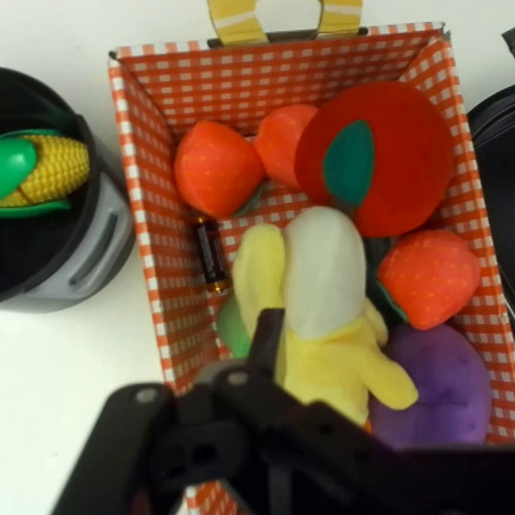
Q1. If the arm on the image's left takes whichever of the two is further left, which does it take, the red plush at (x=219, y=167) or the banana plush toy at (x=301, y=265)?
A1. the red plush

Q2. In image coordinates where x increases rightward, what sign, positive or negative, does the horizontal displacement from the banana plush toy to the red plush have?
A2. negative

